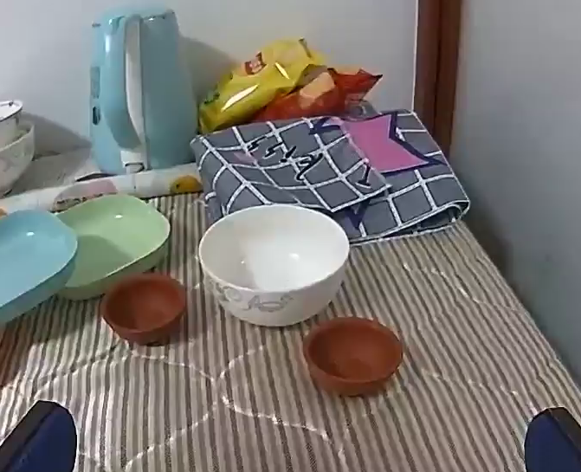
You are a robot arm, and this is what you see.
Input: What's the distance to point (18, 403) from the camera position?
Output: 36.1 centimetres
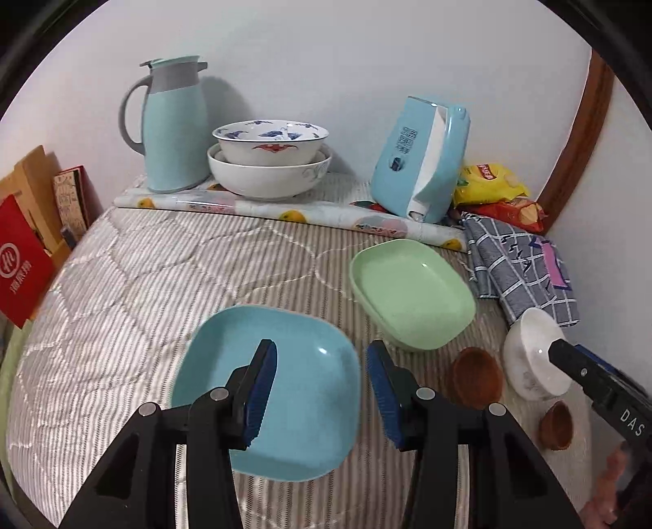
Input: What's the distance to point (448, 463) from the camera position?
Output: 4.6 centimetres
